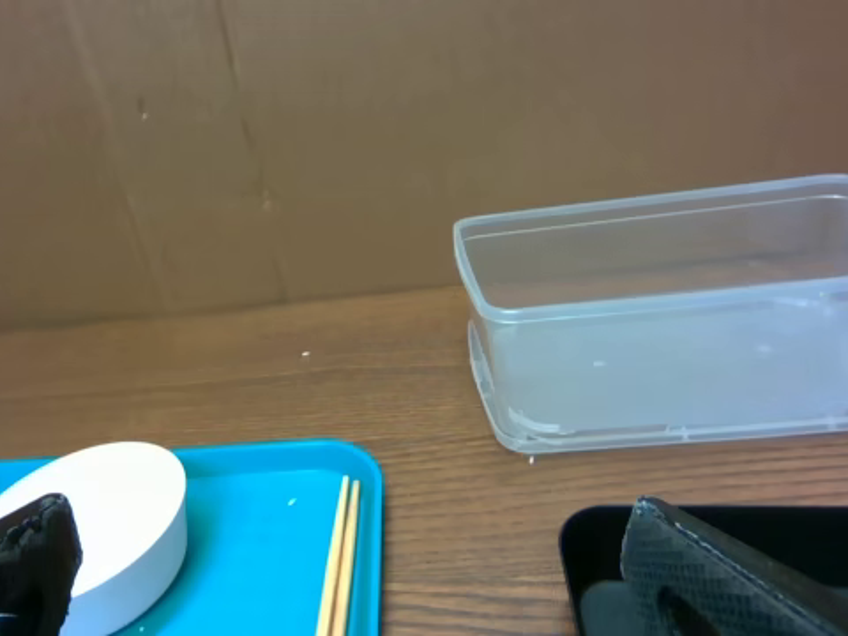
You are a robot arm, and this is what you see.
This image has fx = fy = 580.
- the teal tray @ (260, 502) ahead of fingertips along the approach axis: 20.9 cm
- the teal tray horizontal side vs hand: left
